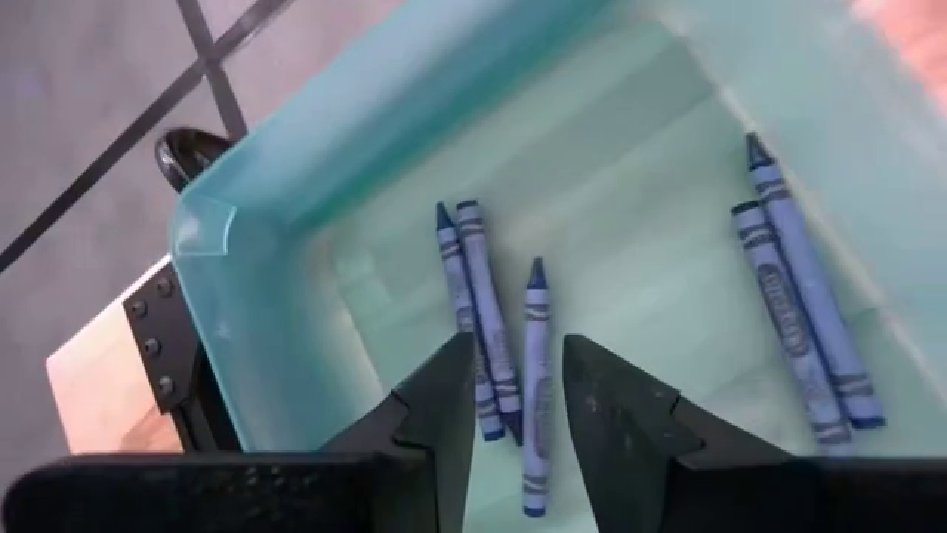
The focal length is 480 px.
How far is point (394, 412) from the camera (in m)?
0.068
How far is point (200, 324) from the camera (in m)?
0.153
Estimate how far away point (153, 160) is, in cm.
149.3
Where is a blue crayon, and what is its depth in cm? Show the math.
Pixel: (853, 387)
Opposite edges: (747, 134), (870, 428)
Span in pixels = sqrt((870 - 747)^2 + (428 - 134)^2) = 319 px
Real span: about 9.5 cm
Distance = focal length * real span / span in pixels = 480 * 9.5 / 319 = 14.3 cm
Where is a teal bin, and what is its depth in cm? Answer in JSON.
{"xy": [564, 110], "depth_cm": 17.8}
